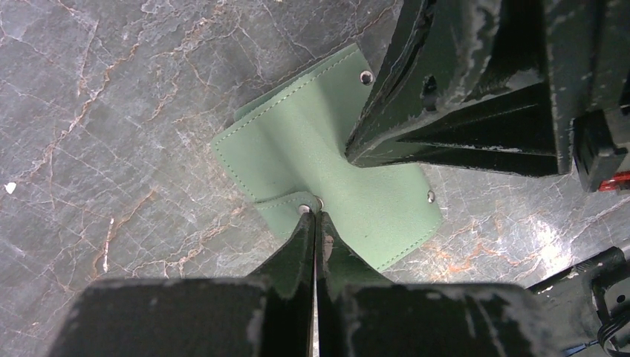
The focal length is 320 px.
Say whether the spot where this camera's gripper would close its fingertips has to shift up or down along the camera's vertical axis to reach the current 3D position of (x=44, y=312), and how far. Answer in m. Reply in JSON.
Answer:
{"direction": "down", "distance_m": 0.058}

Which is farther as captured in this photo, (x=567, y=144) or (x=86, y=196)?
(x=86, y=196)

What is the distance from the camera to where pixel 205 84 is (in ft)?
0.513

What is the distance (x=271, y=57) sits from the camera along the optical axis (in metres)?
0.156

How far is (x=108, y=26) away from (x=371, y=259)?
0.167 m

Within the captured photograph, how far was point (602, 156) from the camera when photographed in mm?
64

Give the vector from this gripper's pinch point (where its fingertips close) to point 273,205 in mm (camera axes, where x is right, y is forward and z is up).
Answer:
(-20, 4, 6)

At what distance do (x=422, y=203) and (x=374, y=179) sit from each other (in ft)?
0.100

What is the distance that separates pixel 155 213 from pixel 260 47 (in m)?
0.103

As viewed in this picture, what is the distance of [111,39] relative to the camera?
0.147 metres

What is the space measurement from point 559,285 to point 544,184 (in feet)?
0.254

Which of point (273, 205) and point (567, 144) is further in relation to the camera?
point (273, 205)

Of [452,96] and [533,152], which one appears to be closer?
[452,96]

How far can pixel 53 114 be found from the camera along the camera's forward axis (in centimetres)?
15.3

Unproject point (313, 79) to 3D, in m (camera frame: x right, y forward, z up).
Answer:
(-0.003, 0.141, 0.044)

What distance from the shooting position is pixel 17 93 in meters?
0.149

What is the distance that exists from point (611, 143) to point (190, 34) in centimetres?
15.9

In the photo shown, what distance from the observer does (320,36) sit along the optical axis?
0.155 m

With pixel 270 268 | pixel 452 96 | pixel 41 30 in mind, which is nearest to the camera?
pixel 452 96

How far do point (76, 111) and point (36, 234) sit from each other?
0.072m

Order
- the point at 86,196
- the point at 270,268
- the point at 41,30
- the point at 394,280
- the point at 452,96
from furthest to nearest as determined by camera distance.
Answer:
1. the point at 394,280
2. the point at 86,196
3. the point at 41,30
4. the point at 270,268
5. the point at 452,96

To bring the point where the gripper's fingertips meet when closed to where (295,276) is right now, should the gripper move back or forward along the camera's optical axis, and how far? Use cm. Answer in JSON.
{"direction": "back", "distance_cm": 7.1}

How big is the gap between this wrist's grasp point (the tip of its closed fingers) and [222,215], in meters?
0.058

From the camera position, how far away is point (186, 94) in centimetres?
15.7

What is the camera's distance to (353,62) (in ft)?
0.477

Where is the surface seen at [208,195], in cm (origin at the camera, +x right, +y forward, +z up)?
(-6.0, 17.3, -0.9)

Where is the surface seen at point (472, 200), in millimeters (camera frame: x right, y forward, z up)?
(90, 190, -12)
